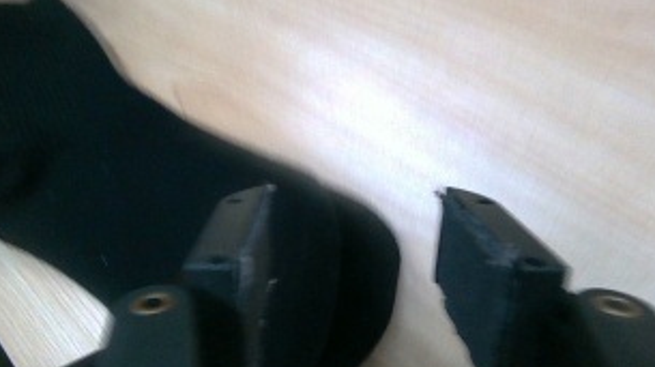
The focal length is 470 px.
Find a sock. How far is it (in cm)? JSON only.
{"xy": [86, 177], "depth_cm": 20.0}
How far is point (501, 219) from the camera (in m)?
0.086
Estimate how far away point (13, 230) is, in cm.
19.8
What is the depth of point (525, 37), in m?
0.190
